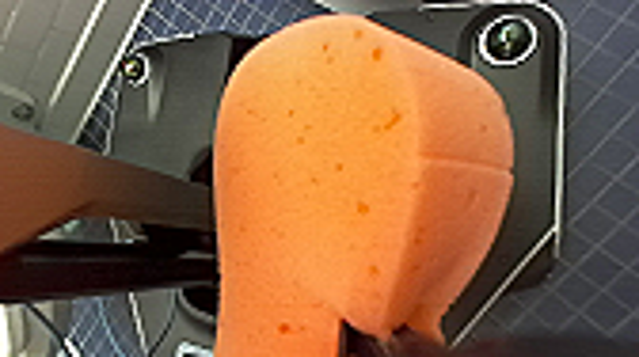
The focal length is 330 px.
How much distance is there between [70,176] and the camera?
156 mm

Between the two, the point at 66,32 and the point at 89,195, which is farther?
the point at 66,32

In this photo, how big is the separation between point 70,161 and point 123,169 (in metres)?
0.028

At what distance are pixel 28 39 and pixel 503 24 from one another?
1.037 meters

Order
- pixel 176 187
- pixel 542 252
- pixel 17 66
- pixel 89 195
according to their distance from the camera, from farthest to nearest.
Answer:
pixel 17 66 → pixel 542 252 → pixel 176 187 → pixel 89 195

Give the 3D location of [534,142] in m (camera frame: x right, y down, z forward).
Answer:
(0.234, -0.041, 0.345)

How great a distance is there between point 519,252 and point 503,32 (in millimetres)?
232

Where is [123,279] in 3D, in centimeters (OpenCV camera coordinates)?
(-11.4, 6.0, 20.1)

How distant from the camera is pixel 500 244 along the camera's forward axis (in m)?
0.343

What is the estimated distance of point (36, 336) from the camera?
49.4cm

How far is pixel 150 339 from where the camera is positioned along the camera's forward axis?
48.7cm

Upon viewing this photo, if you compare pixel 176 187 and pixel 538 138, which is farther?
pixel 538 138

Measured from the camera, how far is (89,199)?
0.164 meters

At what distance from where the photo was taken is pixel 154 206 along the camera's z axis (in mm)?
202

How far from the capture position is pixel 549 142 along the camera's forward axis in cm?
34.0

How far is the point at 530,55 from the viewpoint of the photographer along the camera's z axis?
348mm

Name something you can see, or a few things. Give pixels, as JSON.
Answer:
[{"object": "floor", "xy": [599, 191]}, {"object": "sponge", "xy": [363, 180]}]

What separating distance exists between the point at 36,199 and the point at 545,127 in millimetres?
420
